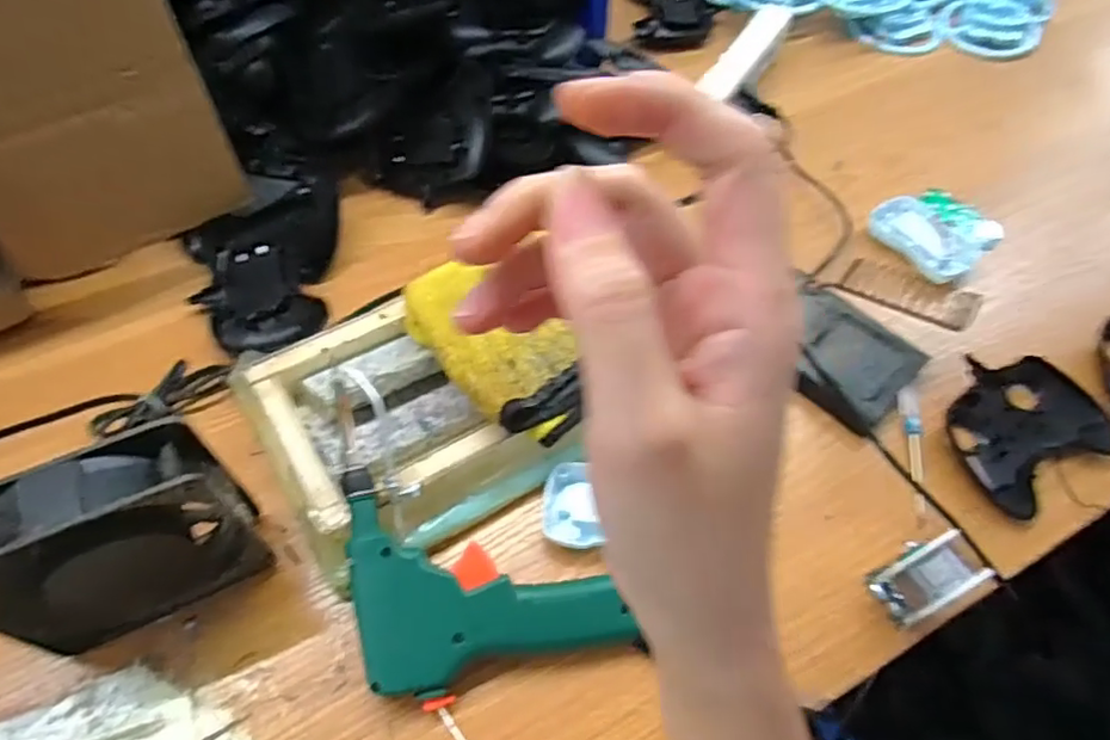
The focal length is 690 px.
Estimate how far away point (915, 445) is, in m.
0.465
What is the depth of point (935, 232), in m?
0.587
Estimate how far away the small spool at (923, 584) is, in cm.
39.5
